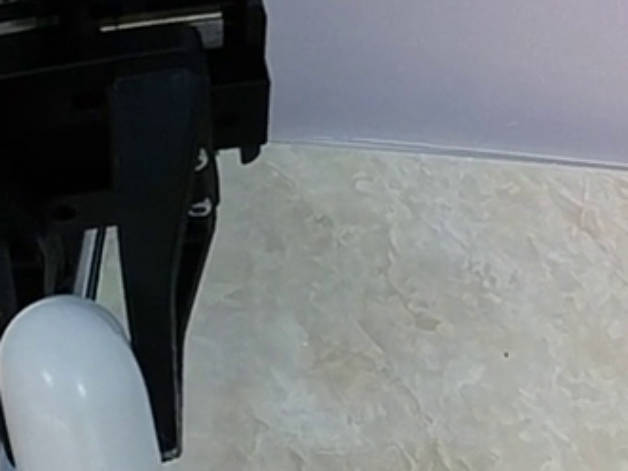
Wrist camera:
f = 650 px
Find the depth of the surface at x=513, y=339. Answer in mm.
467 mm.
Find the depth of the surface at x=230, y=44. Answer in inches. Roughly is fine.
6 in.
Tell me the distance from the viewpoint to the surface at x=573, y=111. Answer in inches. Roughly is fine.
25 in.
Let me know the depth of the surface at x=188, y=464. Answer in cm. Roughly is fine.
37 cm.
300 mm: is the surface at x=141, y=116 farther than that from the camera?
No.
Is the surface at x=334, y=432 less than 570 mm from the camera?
Yes.
